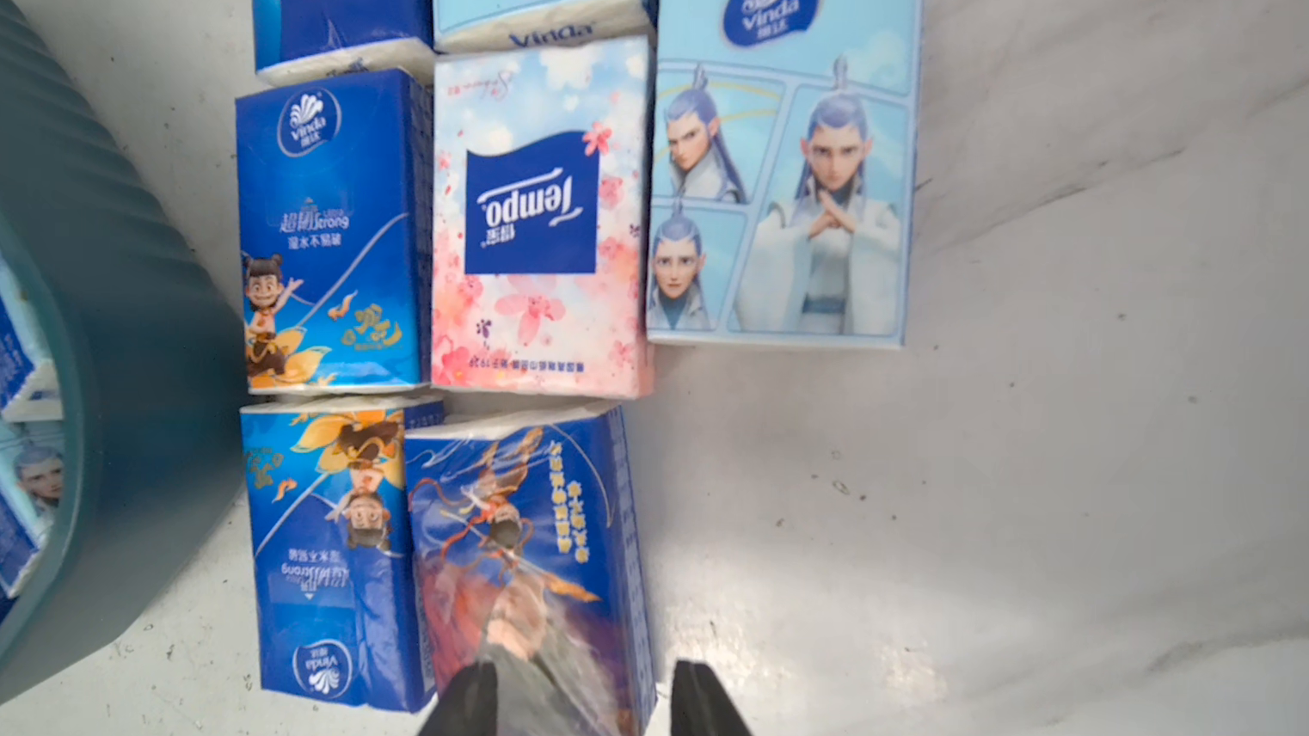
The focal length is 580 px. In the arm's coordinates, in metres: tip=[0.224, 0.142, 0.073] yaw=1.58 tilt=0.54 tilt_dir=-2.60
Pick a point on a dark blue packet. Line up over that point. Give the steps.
Dark blue packet: at (538, 549)
Going straight down, the gripper lands at: (633, 606)
Offset right in the picture ≈ -0.021 m
Offset up in the picture ≈ 0.011 m
Picture right, in the arm's axes = (cos(yaw), sin(yaw)) = (cos(1.58), sin(1.58)) = (-0.009, 1.000)
Picture up, in the arm's axes = (-sin(yaw), cos(yaw)) = (-1.000, -0.009)
Move = offset right × picture right + offset up × picture up = -0.021 × (-0.009, 1.000) + 0.011 × (-1.000, -0.009) = (-0.011, -0.021) m
Target = tip + move = (0.224, 0.142) + (-0.011, -0.021) = (0.213, 0.121) m
Distance to move = √((-0.011)² + (-0.021)²) = 0.024 m
Lined up before the move (within 0.02 m)? 0.024 ≥ 0.02, so no
